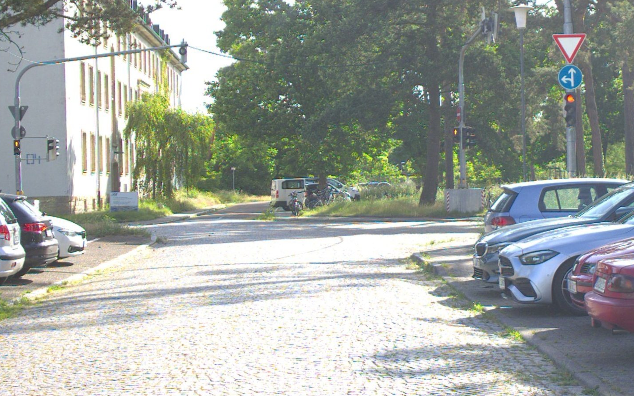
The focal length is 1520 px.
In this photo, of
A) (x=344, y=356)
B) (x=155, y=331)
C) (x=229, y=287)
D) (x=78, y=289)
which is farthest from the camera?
(x=78, y=289)

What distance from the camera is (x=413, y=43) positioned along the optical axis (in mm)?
65357

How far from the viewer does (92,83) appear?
242ft

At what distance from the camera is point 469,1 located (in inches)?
2347

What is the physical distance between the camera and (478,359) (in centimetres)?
1307

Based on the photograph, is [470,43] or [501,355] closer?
[501,355]

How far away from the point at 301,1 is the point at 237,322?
209ft

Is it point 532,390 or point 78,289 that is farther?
point 78,289

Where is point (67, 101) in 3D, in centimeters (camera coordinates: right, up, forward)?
(-1149, 441, 7016)

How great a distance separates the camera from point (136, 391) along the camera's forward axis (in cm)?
1100

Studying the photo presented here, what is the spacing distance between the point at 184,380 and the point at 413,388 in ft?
5.77

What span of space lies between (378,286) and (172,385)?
1065 centimetres

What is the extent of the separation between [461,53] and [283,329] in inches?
1896

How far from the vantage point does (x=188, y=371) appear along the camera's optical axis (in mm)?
11903

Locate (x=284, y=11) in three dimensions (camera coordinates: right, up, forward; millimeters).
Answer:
(-1726, 9748, 79500)

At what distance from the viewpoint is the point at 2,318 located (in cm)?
1814

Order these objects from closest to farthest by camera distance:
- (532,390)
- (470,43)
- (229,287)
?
(532,390) → (229,287) → (470,43)

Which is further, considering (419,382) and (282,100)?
(282,100)

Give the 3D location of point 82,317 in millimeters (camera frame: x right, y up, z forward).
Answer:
(-2740, -1392, 17793)

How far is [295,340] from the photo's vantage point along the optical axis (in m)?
14.4

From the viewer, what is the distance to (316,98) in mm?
76415

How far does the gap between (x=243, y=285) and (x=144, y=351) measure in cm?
886

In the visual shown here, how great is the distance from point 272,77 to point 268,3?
4.36 metres
